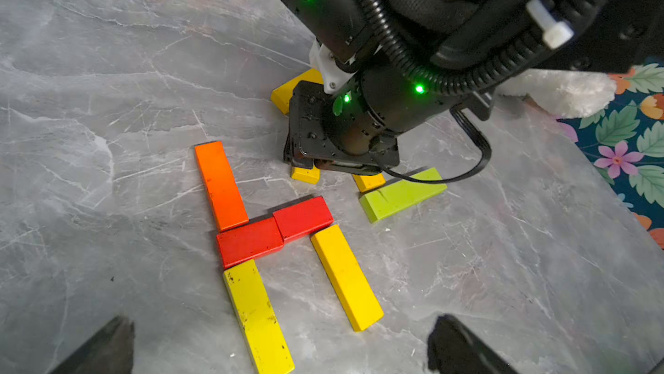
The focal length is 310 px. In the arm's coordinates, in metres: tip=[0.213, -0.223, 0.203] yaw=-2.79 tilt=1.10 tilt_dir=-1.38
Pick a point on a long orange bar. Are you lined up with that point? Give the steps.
Long orange bar: at (223, 191)
Spot straight below the gripper: (220, 363)
Offset right in the image ≈ -0.017 m
Offset up in the image ≈ 0.134 m
Image right, in the arm's axes = (cos(yaw), sin(yaw)) = (cos(-2.79), sin(-2.79)) = (-0.939, -0.344)
Image up, in the arm's axes = (-sin(yaw), cos(yaw)) = (0.344, -0.939)
Move = offset right · image right + offset up · image up = -0.017 · (-0.939, -0.344) + 0.134 · (0.344, -0.939) = (0.062, -0.120) m
New position = tip + move = (0.213, -0.223) + (0.062, -0.120) = (0.275, -0.343) m
Distance to move = √(0.062² + (-0.120)²) = 0.135 m
Lined up (within 0.02 m)? 0.135 ≥ 0.02, so no
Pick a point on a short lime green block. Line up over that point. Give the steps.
Short lime green block: at (382, 203)
Spot straight below the gripper: (220, 363)
Offset right in the image ≈ 0.163 m
Offset up in the image ≈ 0.146 m
Image right, in the arm's axes = (cos(yaw), sin(yaw)) = (cos(-2.79), sin(-2.79)) = (-0.939, -0.344)
Image up, in the arm's axes = (-sin(yaw), cos(yaw)) = (0.344, -0.939)
Move = offset right · image right + offset up · image up = 0.163 · (-0.939, -0.344) + 0.146 · (0.344, -0.939) = (-0.103, -0.193) m
New position = tip + move = (0.213, -0.223) + (-0.103, -0.193) = (0.110, -0.416) m
Distance to move = √((-0.103)² + (-0.193)²) = 0.219 m
Lined up to begin with (within 0.02 m)? 0.219 ≥ 0.02, so no
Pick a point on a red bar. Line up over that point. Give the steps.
Red bar: at (305, 218)
Spot straight below the gripper: (220, 363)
Offset right in the image ≈ 0.069 m
Offset up in the image ≈ 0.118 m
Image right, in the arm's axes = (cos(yaw), sin(yaw)) = (cos(-2.79), sin(-2.79)) = (-0.939, -0.344)
Image up, in the arm's axes = (-sin(yaw), cos(yaw)) = (0.344, -0.939)
Move = offset right · image right + offset up · image up = 0.069 · (-0.939, -0.344) + 0.118 · (0.344, -0.939) = (-0.024, -0.135) m
New position = tip + move = (0.213, -0.223) + (-0.024, -0.135) = (0.189, -0.358) m
Distance to move = √((-0.024)² + (-0.135)²) = 0.137 m
Lined up to begin with (within 0.02 m)? 0.137 ≥ 0.02, so no
